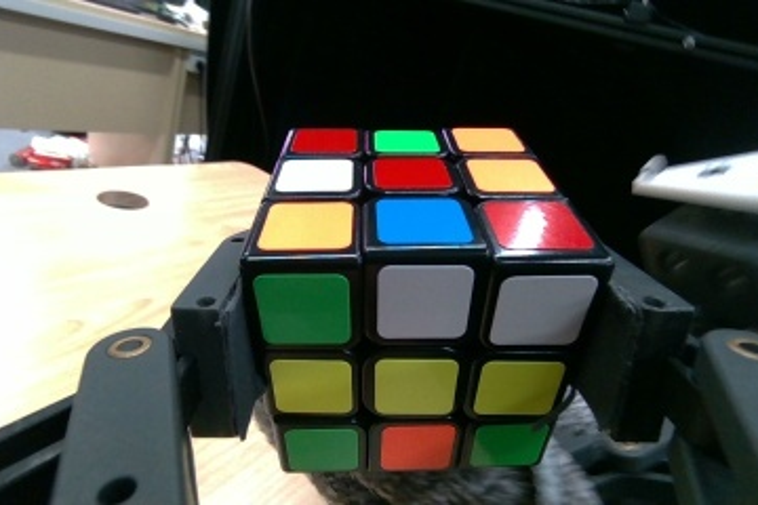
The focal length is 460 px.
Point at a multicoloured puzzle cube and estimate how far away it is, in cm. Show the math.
Pixel: (417, 306)
Opposite edges: (247, 299), (596, 299)
Size in pixels = 596 − 247 = 349 px
Real size ≈ 6.2 cm
Distance = focal length × real size / size in pixels = 460 × 6.2 / 349 = 8.2 cm
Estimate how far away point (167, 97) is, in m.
1.789
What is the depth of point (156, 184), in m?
0.523
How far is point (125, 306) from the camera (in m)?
0.316
